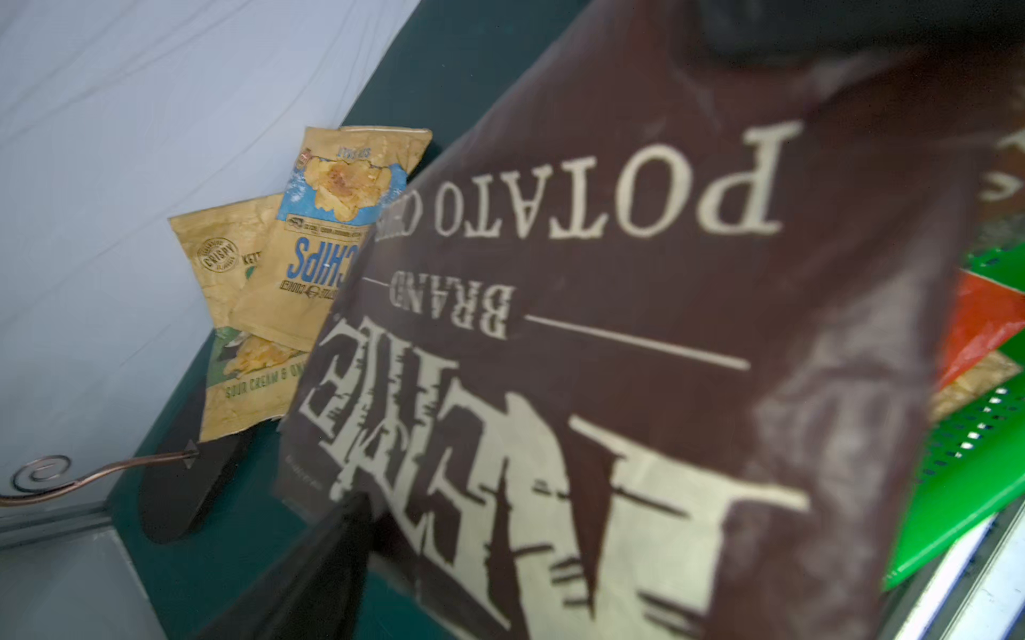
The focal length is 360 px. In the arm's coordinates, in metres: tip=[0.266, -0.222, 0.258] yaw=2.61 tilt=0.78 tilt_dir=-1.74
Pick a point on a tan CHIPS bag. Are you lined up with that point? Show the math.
Tan CHIPS bag: pixel (354, 165)
Spot straight below the gripper: (598, 439)
Gap right in the image ~ -0.266 m
Gap up in the image ~ 0.294 m
Image right, in the arm's axes = (cos(yaw), sin(yaw)) = (cos(2.61), sin(2.61)) = (-0.862, 0.507)
Image up, in the arm's axes = (-sin(yaw), cos(yaw)) = (-0.507, -0.862)
Move = gap right * image right + gap up * image up = -0.266 * (-0.862, 0.507) + 0.294 * (-0.507, -0.862) = (0.080, -0.388) m
Target = tip + move = (0.266, -0.222) + (0.080, -0.388) = (0.346, -0.610) m
Distance to move = sqrt(0.080**2 + (-0.388)**2) = 0.396 m
Lined up (within 0.02 m)? 0.396 >= 0.02, so no
